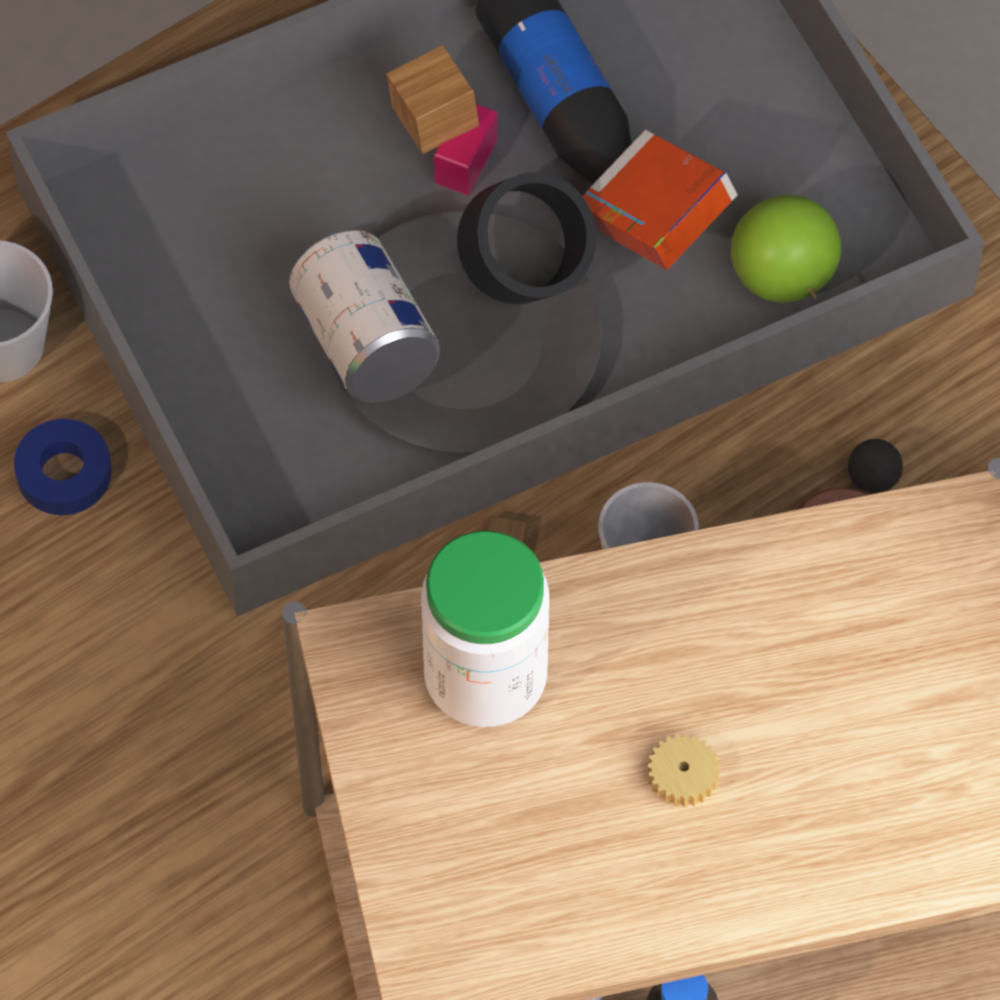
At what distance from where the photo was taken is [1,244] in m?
3.03

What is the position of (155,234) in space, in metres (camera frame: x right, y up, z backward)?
(-0.257, 0.198, -3.115)

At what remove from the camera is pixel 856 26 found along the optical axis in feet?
13.63

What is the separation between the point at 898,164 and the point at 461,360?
1.181 feet

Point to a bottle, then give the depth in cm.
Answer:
[558, 82], 310.8 cm

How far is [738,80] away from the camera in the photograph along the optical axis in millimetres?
3178

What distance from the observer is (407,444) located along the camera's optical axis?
3.04m

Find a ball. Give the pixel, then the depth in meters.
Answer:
(875, 466), 2.988 meters

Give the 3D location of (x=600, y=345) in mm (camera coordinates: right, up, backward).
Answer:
(73, 113, -3051)

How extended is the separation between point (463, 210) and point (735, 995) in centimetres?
65.4

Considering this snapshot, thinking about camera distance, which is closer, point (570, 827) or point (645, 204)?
point (570, 827)

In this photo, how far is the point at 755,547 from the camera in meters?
2.65

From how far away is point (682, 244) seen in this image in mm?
3025

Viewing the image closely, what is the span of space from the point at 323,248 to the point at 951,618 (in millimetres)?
613

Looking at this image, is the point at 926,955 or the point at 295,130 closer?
the point at 926,955

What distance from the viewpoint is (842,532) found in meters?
2.66

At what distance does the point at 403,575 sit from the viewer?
9.808ft

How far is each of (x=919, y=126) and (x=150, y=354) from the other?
1.995 feet

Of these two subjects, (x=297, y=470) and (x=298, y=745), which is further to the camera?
(x=297, y=470)
